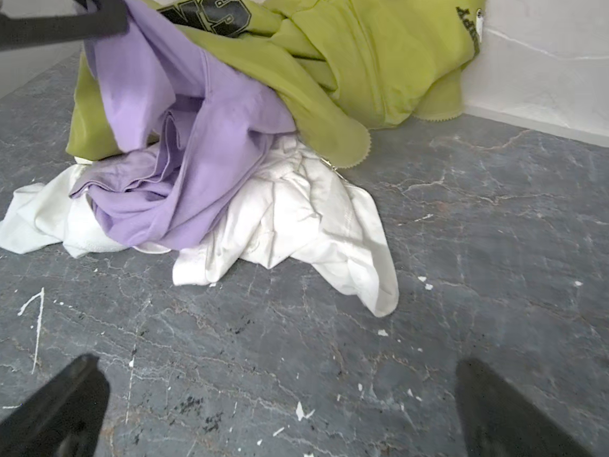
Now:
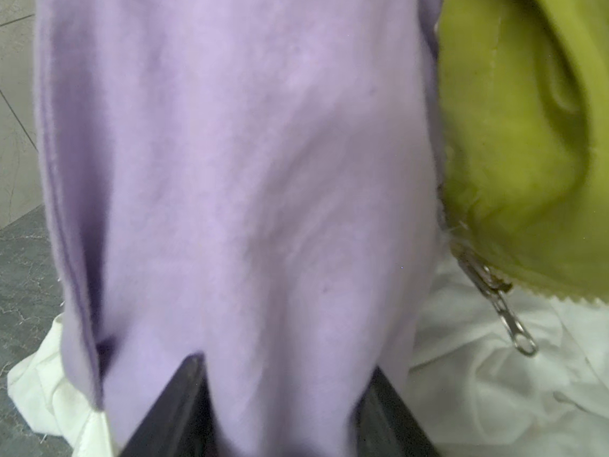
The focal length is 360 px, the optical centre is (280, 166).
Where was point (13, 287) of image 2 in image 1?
out of view
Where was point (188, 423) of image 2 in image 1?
on the gripper
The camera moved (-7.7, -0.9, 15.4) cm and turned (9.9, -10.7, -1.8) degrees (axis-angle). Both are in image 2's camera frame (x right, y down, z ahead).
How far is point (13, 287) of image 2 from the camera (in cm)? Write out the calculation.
Same point in image 1: out of view, so can't triangulate
Depth by eye: about 32.6 cm
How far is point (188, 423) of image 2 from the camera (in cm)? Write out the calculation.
Same point in image 1: it moves with the camera, so can't triangulate
Depth by eye: about 6.9 cm
